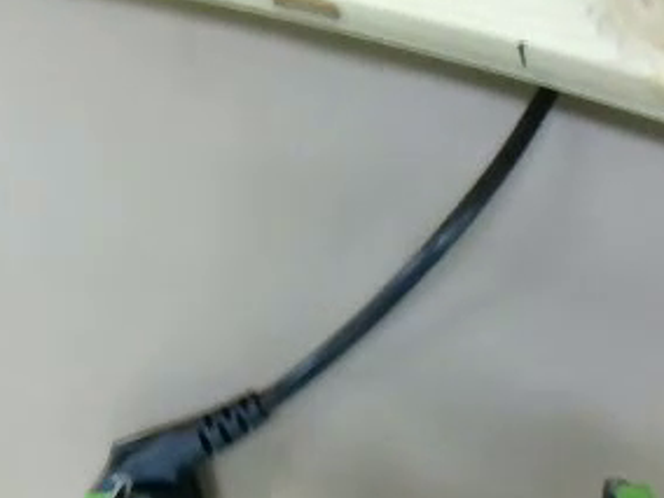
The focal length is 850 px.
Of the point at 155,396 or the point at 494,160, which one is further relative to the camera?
the point at 155,396

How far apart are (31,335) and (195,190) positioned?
0.281 ft

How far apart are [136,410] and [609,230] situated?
0.554 ft

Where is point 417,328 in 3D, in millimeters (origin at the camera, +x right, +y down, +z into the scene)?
(26, 25, 261)

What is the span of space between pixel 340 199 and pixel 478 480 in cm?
9.9

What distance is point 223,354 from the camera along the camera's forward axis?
28.1 cm

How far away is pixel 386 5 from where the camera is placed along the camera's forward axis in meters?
0.21

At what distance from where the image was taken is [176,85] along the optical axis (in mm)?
302

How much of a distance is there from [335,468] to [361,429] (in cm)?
1.5

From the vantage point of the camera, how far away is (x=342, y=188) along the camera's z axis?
27.6cm

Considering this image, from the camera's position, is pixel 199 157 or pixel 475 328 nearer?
pixel 475 328

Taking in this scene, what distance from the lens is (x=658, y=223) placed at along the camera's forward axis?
0.797ft

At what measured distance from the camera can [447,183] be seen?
0.871 ft

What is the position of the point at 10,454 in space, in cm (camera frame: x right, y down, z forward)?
(-12.3, 7.8, 30.2)

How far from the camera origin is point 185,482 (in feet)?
0.85

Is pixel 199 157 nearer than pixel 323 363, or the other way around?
pixel 323 363

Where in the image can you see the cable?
[412,274]

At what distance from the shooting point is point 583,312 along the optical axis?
246 mm
